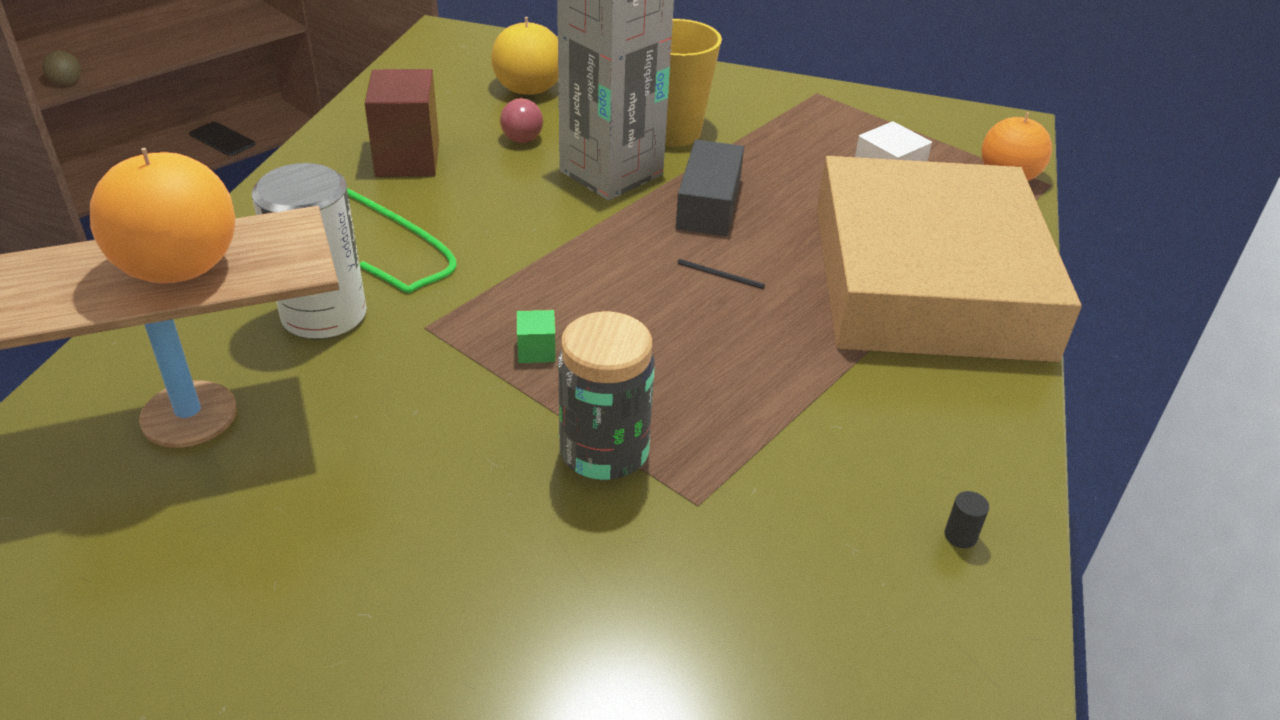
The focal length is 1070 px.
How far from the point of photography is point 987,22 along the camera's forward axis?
3.151 metres

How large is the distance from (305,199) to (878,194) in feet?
1.533

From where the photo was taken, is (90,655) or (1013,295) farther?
(1013,295)

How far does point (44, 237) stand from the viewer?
1859 millimetres

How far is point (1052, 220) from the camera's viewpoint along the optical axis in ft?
3.276

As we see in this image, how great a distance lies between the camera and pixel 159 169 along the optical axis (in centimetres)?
62.8

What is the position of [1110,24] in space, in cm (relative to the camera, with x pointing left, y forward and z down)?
(-139.8, 317.5, -99.7)

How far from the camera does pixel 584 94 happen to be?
0.950 metres

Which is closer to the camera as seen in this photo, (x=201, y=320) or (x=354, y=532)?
(x=354, y=532)

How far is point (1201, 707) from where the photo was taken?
3.470ft

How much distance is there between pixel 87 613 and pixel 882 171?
2.288 ft

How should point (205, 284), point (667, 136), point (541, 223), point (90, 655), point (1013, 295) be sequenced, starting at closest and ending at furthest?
point (90, 655), point (205, 284), point (1013, 295), point (541, 223), point (667, 136)

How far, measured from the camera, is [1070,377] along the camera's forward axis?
1.944 metres

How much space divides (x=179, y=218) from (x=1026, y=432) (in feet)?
1.929

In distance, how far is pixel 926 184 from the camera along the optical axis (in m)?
0.926

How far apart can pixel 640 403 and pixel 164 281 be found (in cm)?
30.1

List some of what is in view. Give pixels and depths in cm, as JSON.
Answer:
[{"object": "block", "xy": [402, 122], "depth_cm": 97.5}]

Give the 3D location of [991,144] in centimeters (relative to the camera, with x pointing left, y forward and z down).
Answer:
(-33.6, 102.1, -20.6)
